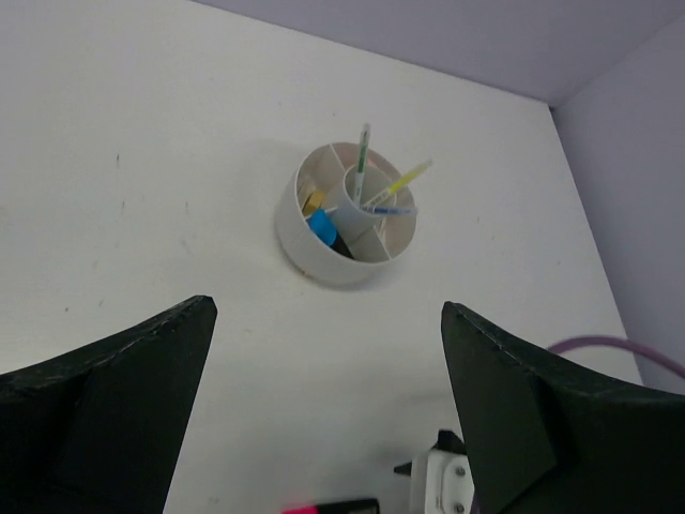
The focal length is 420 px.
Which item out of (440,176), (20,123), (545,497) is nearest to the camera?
(545,497)

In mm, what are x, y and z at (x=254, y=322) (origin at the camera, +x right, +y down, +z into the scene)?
(-95, 67, 454)

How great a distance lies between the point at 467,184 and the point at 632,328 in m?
0.420

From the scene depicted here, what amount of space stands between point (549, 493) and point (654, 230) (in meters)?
0.842

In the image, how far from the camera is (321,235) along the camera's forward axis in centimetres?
42.1

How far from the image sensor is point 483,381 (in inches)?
4.15

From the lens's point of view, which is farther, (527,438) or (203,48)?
(203,48)

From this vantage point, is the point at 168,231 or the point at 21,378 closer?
the point at 21,378

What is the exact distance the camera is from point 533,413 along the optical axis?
0.257 feet

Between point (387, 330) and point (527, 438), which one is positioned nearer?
point (527, 438)

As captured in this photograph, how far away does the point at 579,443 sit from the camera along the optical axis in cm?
6.3

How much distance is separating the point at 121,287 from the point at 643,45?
3.065ft

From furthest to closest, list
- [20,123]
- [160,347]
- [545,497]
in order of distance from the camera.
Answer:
[20,123] > [160,347] > [545,497]

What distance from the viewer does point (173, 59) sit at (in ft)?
1.720

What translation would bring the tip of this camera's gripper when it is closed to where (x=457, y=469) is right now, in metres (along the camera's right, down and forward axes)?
(0.078, 0.113, 0.110)

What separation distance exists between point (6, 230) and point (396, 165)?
0.475 meters

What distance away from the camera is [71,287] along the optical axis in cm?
39.0

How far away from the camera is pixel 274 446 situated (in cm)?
42.0

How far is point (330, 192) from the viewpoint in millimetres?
452

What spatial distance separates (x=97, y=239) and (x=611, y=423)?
45.6 centimetres

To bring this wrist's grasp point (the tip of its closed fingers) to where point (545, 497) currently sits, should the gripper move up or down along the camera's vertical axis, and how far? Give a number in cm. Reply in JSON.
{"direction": "down", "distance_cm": 2.6}

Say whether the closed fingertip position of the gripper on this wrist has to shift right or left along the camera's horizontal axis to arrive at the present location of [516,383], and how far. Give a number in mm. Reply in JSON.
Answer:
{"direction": "right", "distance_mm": 42}

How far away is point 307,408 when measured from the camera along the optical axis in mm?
447

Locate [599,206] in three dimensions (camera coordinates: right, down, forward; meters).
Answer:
(0.507, -0.108, 0.821)

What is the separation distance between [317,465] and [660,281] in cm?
67.4

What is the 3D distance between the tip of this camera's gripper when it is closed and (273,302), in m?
0.331

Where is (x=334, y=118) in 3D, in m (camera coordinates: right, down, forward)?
(-0.012, -0.206, 0.608)
